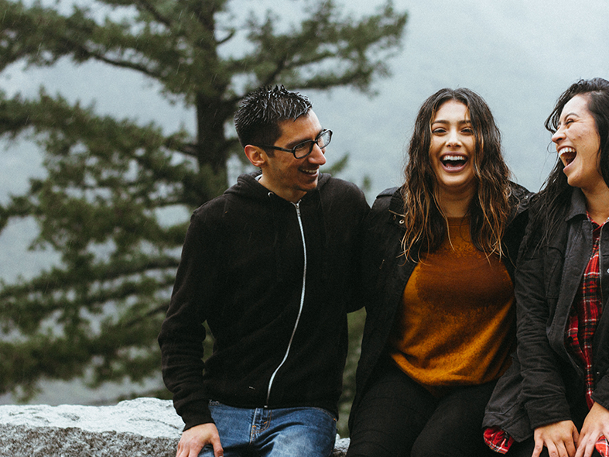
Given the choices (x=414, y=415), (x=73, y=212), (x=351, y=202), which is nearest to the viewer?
(x=414, y=415)

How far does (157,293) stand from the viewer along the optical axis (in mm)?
8219

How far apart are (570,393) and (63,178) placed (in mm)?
6752

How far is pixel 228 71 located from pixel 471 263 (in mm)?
5851

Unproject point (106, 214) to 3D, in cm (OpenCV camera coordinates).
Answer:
(-228, -16, 725)

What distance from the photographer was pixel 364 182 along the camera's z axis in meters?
7.70

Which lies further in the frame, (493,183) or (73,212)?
(73,212)

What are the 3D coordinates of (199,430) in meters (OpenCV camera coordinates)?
(-0.35, 0.68, 2.11)

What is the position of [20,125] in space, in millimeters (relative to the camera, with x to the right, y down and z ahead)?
(-3464, -1261, 7740)

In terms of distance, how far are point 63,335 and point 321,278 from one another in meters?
6.33

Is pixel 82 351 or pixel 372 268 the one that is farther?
pixel 82 351

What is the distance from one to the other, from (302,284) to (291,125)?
0.62 metres

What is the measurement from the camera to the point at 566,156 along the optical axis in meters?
2.07

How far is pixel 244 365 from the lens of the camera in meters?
2.27

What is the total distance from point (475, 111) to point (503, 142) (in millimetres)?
167

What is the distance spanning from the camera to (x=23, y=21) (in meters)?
7.40

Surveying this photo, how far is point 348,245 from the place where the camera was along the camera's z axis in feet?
7.90

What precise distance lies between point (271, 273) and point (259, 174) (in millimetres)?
449

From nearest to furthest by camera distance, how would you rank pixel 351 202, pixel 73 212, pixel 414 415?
pixel 414 415
pixel 351 202
pixel 73 212

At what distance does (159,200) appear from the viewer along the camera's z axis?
25.2ft

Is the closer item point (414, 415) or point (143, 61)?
point (414, 415)

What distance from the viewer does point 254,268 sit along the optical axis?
2308mm

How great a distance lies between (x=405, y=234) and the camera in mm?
2328
